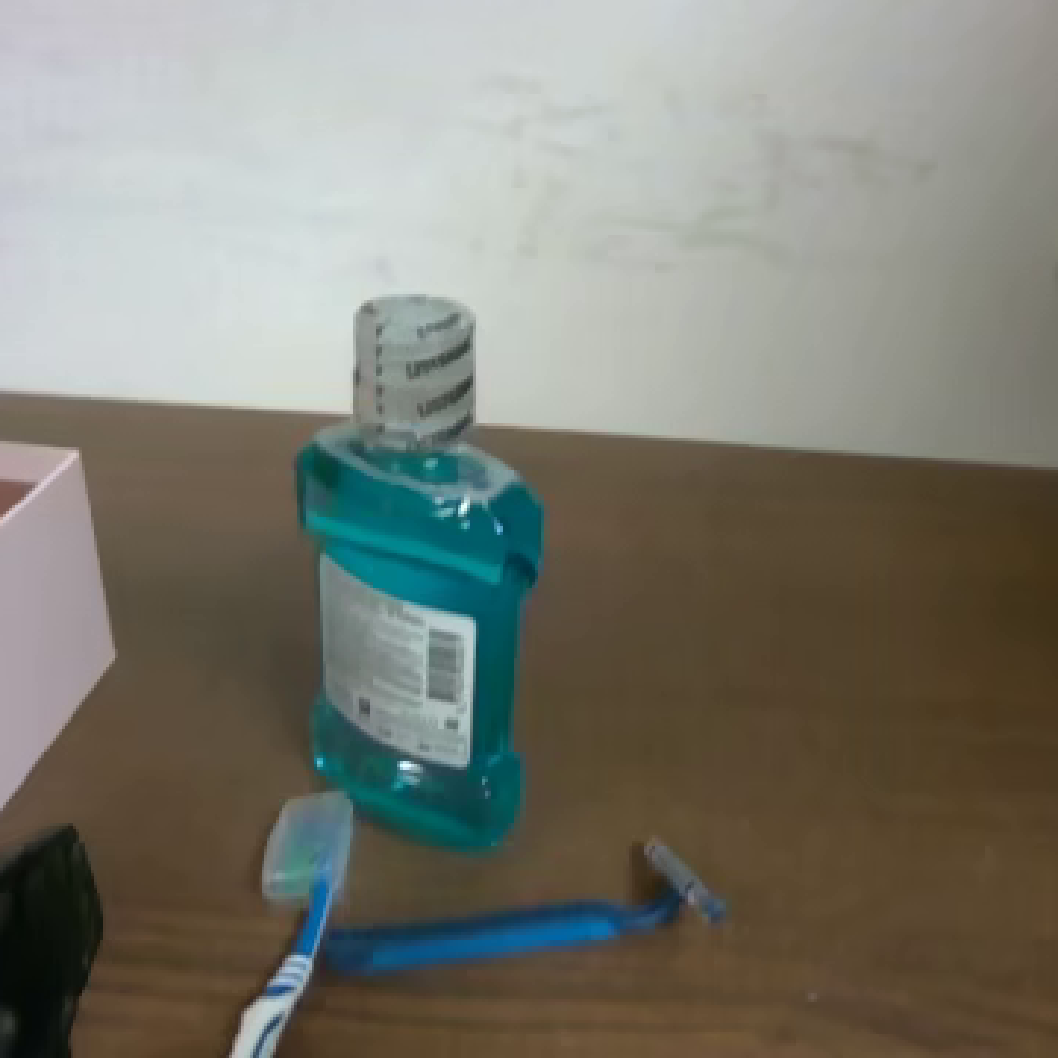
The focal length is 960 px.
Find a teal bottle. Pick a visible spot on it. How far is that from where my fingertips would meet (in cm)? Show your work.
Where the fingertips would meet: at (550, 875), depth ≈ 9.5 cm
Teal bottle: at (418, 592), depth ≈ 26.4 cm
Ahead = object depth - fingertip depth = 26.4 - 9.5 = 16.9 cm
Right of the fingertips ≈ -3.7 cm
Down from the fingertips ≈ -1.6 cm
Total distance = √(ahead² + right² + down²) = √(16.9² + (-3.7)² + (-1.6)²) = 17.4 cm
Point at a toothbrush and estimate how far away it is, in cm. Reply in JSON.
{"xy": [307, 850], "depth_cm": 29.9}
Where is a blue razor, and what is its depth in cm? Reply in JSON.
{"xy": [548, 927], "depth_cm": 28.5}
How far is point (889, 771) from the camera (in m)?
0.371
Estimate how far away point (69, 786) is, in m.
0.327
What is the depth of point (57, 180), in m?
0.550
